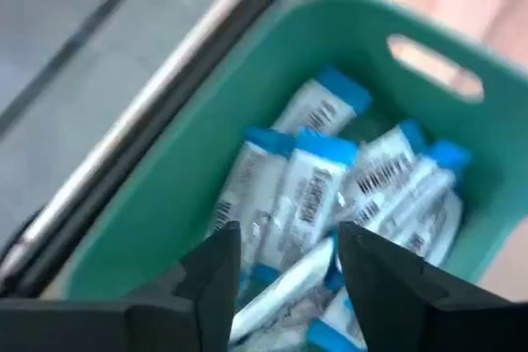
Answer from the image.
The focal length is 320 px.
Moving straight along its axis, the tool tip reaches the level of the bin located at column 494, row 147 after 2.0 inches.
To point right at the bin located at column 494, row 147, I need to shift 4.0 inches to the right and 0.7 inches up.
